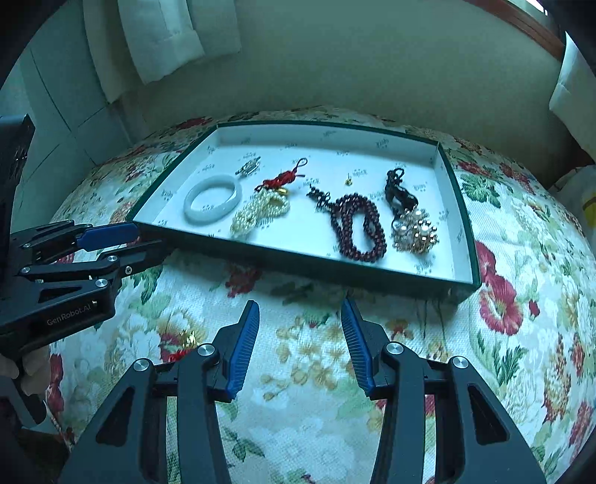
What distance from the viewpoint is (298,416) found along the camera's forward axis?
0.386ft

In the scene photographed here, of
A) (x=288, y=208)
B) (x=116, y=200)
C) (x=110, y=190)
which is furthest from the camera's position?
(x=110, y=190)

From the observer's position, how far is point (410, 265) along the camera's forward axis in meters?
0.175

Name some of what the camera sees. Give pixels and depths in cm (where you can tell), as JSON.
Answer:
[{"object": "pale jade bangle", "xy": [211, 198]}, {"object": "tiny gold stud", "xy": [348, 181], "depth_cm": 23.9}, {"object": "red knot", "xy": [281, 180], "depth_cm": 22.3}, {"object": "dark red bead string", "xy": [356, 227]}, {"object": "black cord", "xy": [399, 190]}]

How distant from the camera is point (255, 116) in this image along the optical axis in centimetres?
43.5

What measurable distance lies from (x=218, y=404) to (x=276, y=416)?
0.135ft

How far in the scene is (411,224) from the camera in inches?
7.22

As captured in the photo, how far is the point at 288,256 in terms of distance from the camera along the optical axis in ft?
0.506

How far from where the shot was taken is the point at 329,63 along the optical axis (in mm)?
371

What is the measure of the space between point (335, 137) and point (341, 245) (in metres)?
0.176

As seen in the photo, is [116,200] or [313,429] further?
[116,200]

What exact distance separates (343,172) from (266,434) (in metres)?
0.263

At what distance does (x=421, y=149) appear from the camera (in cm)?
25.0

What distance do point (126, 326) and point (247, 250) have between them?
0.142m

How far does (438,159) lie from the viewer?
23.4 cm

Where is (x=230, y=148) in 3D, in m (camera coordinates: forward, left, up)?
(0.312, 0.107, 0.153)

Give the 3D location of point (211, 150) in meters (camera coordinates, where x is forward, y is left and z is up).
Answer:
(0.310, 0.138, 0.152)

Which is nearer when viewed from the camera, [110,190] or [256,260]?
[256,260]
